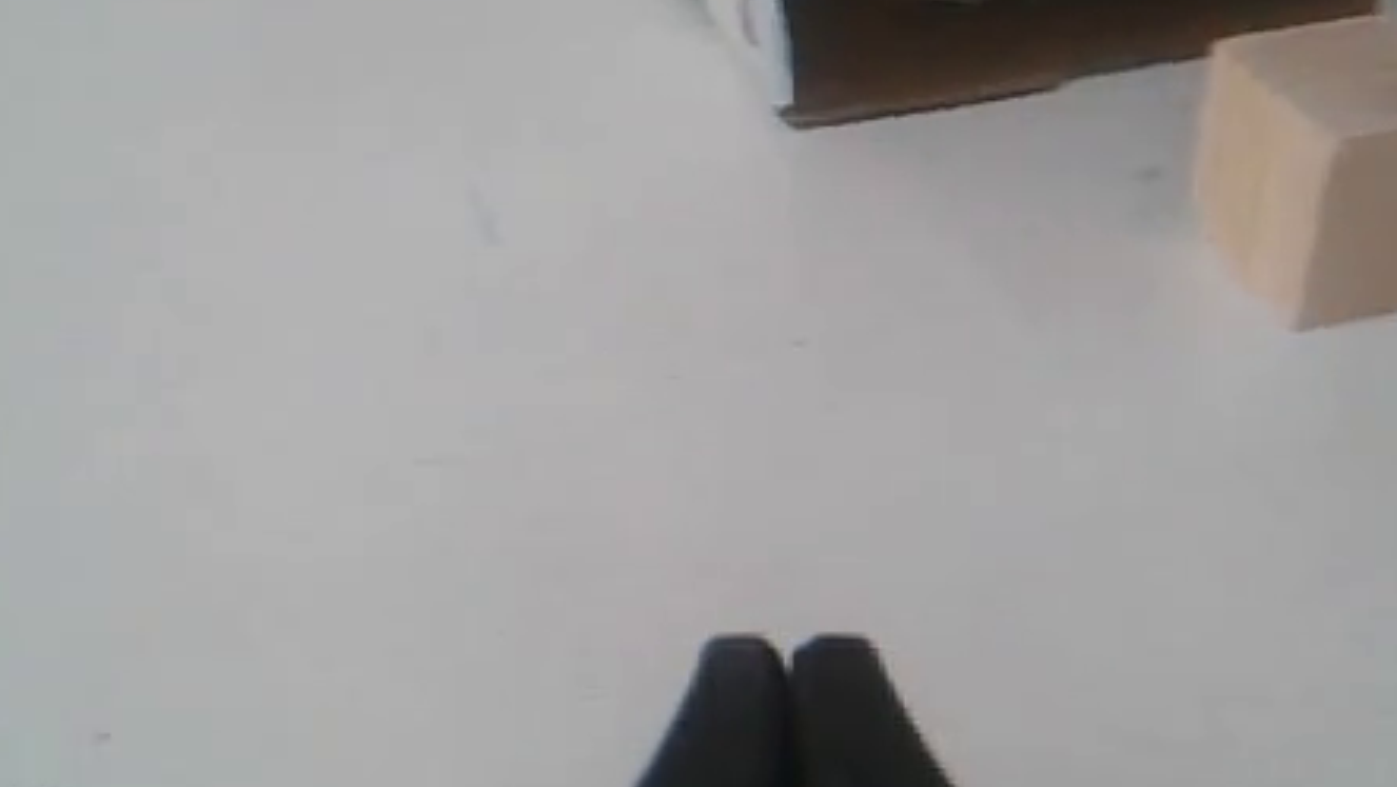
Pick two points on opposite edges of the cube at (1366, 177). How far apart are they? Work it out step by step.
Actual size ≈ 8.5 cm
Opposite edges: (1342, 20), (1388, 313)
Apparent size = sqrt((1388 - 1342)^2 + (313 - 20)^2) = 297 px
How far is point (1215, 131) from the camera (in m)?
0.45
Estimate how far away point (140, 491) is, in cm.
37.6
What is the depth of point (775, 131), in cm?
52.4
